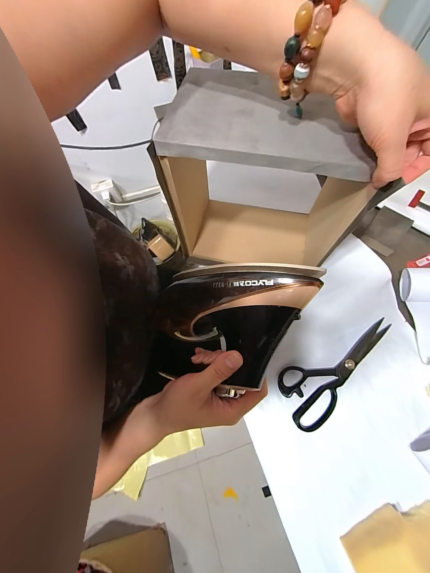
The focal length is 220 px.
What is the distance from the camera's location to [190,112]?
272 mm

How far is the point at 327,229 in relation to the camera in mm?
353

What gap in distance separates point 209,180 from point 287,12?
1.287 ft

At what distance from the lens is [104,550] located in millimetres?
777

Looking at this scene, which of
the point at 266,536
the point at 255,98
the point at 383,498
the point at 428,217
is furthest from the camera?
the point at 266,536

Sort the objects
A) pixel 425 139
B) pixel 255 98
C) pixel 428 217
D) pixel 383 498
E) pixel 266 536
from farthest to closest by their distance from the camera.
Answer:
pixel 266 536
pixel 428 217
pixel 383 498
pixel 255 98
pixel 425 139

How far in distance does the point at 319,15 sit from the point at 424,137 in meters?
0.141

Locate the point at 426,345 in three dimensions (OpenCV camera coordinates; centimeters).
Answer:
(37.3, 10.5, 38.8)

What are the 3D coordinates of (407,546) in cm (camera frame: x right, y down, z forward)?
(25.3, 34.1, 28.9)

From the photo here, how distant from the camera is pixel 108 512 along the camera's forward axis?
0.905m

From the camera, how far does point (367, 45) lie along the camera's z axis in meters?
0.170

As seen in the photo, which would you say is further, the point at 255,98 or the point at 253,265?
the point at 255,98

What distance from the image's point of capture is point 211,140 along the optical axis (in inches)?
9.77

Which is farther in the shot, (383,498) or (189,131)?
(383,498)

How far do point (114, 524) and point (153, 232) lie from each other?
119.1cm

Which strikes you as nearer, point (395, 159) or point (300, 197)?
point (395, 159)

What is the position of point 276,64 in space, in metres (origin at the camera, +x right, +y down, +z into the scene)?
(0.060, -0.215, 0.213)

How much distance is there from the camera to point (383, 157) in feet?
0.658

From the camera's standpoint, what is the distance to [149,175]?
94.1 centimetres

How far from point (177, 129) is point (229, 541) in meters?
1.296

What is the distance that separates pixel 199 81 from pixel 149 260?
0.818 ft

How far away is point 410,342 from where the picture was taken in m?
0.397
